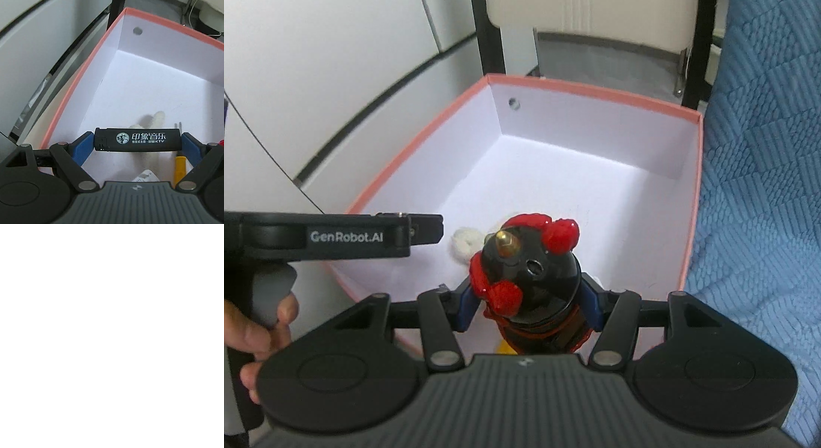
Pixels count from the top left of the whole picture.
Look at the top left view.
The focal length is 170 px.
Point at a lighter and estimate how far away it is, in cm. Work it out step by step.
Location: (138, 139)
Edge pixels: (137, 128), (137, 152)
Span in pixels = 152 - 128 = 24 px
True span ~ 2.0 cm
Distance from the camera = focal length * true span / span in pixels = 170 * 2.0 / 24 = 14.2 cm
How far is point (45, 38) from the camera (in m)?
0.340
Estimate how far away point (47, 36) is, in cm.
34.5
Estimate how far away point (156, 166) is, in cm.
26.2
